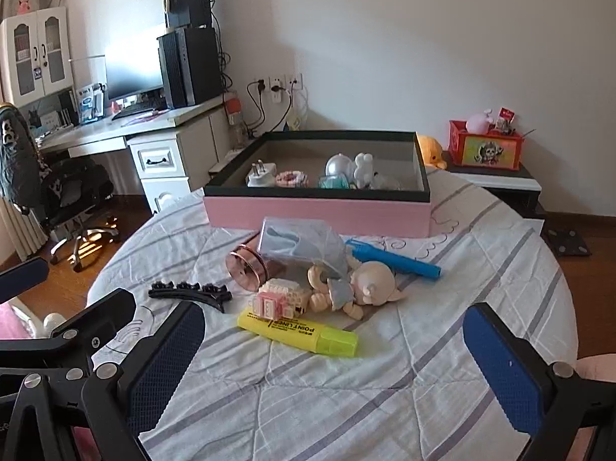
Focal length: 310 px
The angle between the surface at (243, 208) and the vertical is 2°.
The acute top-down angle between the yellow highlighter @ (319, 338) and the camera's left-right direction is 24°.
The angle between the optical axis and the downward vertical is 57°.
